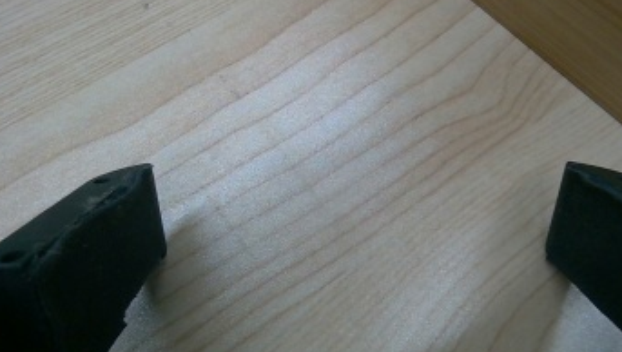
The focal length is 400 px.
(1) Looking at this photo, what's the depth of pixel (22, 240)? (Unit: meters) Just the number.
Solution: 0.055
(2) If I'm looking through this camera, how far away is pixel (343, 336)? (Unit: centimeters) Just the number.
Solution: 8.6
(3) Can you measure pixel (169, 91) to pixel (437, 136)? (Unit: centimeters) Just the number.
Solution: 7.6
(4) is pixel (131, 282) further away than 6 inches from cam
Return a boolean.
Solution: false
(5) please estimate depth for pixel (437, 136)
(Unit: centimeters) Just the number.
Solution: 10.5
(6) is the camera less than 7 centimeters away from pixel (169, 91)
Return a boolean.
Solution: false
